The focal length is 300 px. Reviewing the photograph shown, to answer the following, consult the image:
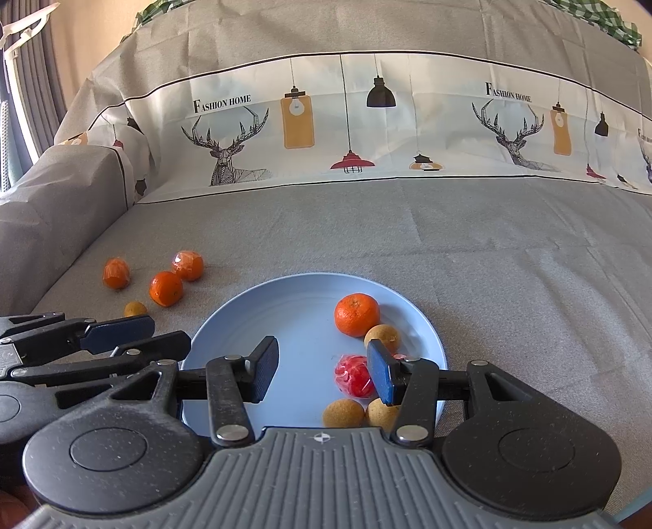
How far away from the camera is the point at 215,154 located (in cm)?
57.3

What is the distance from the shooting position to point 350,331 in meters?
0.243

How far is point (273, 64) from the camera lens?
49.3cm

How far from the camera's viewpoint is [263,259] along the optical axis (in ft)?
1.161

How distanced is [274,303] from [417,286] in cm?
14.1

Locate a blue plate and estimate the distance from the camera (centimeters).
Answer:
(294, 309), 27.6 centimeters

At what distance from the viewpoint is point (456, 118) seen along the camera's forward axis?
519mm

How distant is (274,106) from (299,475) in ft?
2.036

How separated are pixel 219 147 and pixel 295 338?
48.9 cm

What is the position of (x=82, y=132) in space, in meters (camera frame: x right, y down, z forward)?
(-0.588, -0.344, 0.507)

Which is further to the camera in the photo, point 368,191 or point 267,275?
point 368,191

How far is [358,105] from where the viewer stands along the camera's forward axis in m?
0.524

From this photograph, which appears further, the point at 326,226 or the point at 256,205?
the point at 256,205

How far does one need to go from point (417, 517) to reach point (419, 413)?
32mm

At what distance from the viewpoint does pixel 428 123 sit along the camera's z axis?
527 millimetres

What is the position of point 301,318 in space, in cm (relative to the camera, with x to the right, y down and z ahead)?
(-2.0, 4.0, 27.1)

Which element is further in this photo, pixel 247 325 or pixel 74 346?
pixel 247 325

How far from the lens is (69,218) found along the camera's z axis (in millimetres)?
340
